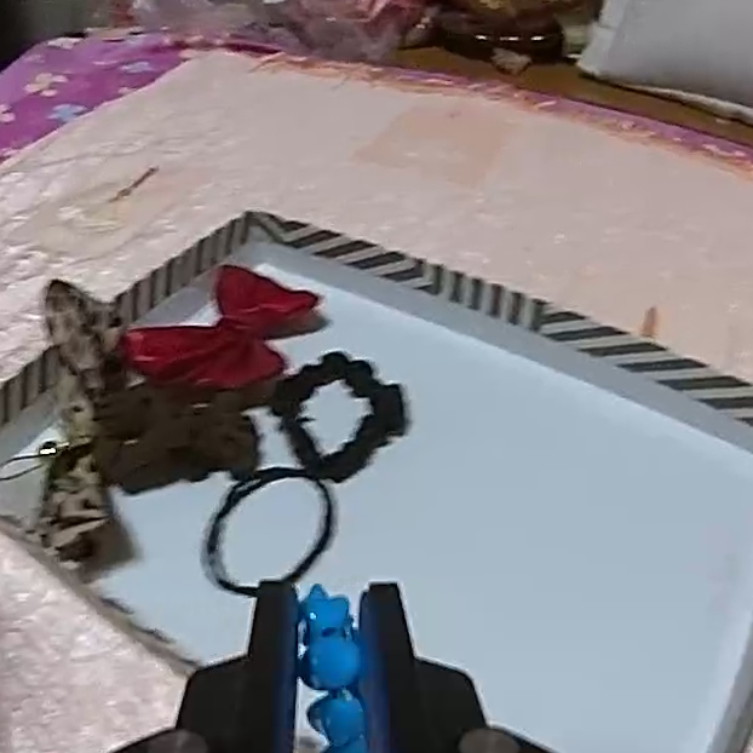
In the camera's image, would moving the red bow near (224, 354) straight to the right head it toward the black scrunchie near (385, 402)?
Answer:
Yes.
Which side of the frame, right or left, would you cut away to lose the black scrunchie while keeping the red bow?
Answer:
Right.
